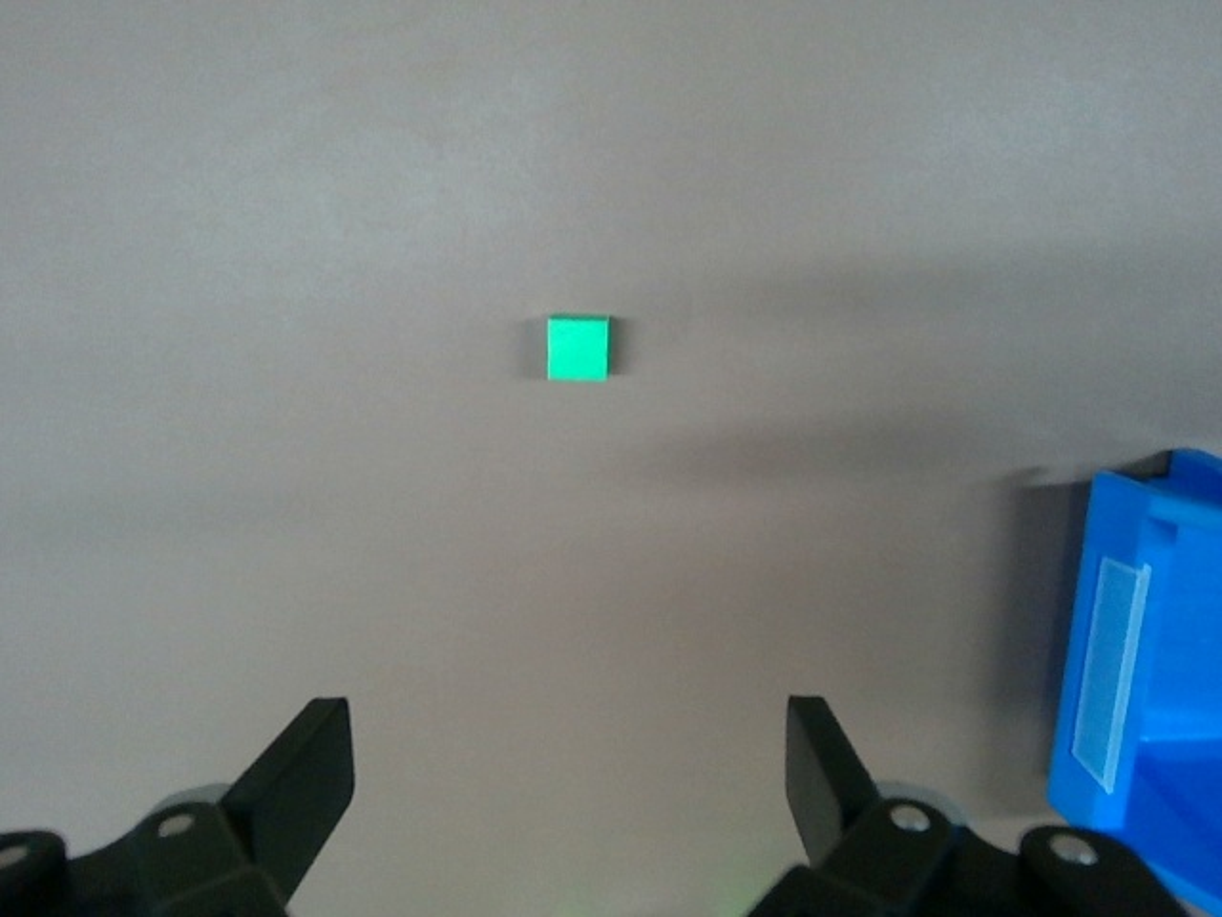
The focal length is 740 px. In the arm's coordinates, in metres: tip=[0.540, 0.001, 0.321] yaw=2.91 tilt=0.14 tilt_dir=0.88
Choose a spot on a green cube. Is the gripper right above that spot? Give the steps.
Green cube: pixel (579, 339)
Spot straight below the gripper: (630, 457)
Error right in the image ≈ -0.027 m
Error up in the image ≈ 0.077 m
Image right, in the arm's axes = (cos(yaw), sin(yaw)) = (cos(2.91), sin(2.91)) = (-0.973, 0.230)
Image up, in the arm's axes = (-sin(yaw), cos(yaw)) = (-0.230, -0.973)
Move = error right × image right + error up × image up = -0.027 × (-0.973, 0.230) + 0.077 × (-0.230, -0.973) = (0.009, -0.081) m
Goal = tip + move = (0.540, 0.001) + (0.009, -0.081) = (0.549, -0.080) m
Distance to move = √(0.009² + (-0.081)²) = 0.081 m
Lined up (within 0.02 m)? 0.081 ≥ 0.02, so no
